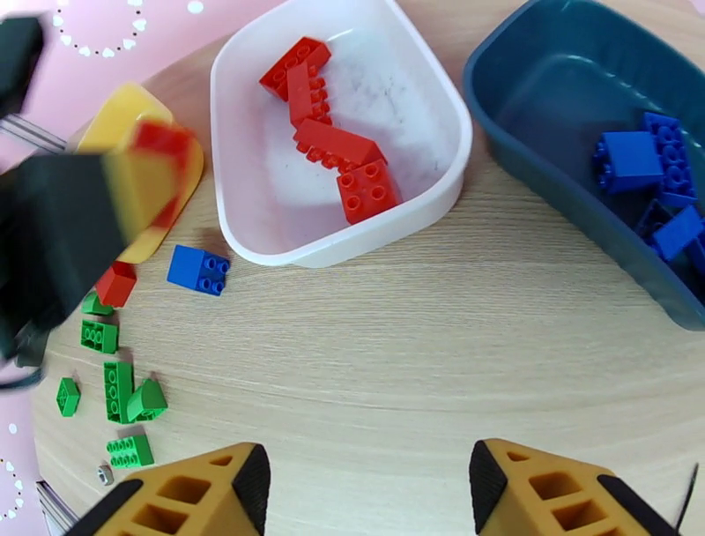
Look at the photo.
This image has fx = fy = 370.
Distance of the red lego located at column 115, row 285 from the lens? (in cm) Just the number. 31.4
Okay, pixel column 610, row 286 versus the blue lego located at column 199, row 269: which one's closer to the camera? pixel column 610, row 286
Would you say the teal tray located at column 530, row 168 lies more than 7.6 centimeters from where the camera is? yes
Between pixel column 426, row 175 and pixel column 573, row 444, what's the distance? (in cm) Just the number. 20.4
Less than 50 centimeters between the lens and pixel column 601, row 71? yes
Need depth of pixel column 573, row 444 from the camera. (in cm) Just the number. 18.4
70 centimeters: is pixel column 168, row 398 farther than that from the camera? no
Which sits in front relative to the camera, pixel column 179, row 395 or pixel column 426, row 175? pixel column 426, row 175
